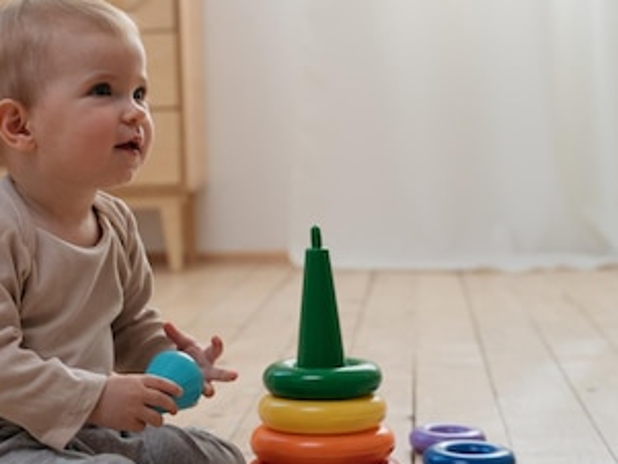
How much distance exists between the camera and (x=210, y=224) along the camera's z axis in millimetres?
3721

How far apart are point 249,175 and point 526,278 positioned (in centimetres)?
90

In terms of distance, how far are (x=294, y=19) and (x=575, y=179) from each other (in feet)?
2.87

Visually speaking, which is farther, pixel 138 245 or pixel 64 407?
pixel 138 245

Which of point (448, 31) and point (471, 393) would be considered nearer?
point (471, 393)

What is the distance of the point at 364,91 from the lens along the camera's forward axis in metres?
3.49

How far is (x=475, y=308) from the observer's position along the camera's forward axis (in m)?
2.63

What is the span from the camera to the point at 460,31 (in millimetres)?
3464

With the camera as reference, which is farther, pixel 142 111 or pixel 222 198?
pixel 222 198

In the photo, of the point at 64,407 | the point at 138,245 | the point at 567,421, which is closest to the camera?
the point at 64,407

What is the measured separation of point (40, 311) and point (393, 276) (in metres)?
2.17

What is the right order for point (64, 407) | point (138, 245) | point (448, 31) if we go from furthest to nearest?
point (448, 31) → point (138, 245) → point (64, 407)

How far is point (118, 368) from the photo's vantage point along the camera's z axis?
132 cm

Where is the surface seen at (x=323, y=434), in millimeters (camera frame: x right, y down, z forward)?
(13, 183, 1206)

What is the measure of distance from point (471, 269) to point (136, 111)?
7.50 ft

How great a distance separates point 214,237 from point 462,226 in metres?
0.71

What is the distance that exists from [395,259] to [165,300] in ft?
2.82

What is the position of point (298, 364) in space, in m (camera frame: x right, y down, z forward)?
(-0.01, 0.12, 1.23)

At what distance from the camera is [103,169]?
1.16 metres

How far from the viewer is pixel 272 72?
3670mm

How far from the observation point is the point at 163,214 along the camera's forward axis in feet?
11.1

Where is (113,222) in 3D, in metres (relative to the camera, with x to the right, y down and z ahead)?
(-0.19, -0.01, 1.26)

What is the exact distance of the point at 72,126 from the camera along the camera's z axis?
114 cm
